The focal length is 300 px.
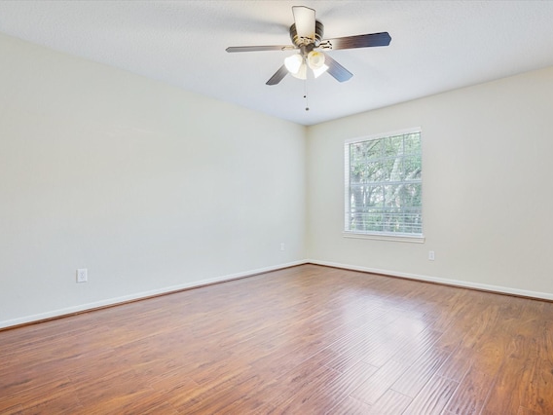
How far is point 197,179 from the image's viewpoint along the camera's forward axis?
4.06 meters

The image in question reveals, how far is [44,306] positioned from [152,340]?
1.29 meters

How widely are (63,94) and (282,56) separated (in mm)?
2204

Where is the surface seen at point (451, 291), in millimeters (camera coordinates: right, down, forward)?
(2161, 1041, 3613)

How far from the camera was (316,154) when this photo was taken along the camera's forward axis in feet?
18.1

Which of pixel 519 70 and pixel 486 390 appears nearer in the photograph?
pixel 486 390

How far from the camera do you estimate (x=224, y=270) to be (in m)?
4.35

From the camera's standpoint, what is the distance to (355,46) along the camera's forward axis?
7.23ft

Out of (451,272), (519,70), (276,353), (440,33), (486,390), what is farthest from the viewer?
(451,272)

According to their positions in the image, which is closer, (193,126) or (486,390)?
(486,390)

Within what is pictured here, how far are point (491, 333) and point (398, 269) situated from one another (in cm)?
201

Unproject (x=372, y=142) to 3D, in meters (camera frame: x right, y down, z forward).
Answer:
(1.56, -1.05, 4.80)

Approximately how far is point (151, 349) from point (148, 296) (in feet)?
4.61

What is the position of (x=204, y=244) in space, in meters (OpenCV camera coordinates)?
(-0.98, 0.50, 4.13)

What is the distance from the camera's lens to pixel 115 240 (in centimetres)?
333

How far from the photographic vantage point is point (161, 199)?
370 cm

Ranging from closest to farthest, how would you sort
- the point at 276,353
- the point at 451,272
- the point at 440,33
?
1. the point at 276,353
2. the point at 440,33
3. the point at 451,272

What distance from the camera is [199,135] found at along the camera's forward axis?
4.10 m

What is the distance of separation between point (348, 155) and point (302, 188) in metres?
1.04

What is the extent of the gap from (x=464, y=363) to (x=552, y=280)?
7.16 feet

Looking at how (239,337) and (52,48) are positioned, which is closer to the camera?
(239,337)

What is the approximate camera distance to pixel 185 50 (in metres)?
2.93

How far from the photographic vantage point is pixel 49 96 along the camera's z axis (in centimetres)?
294
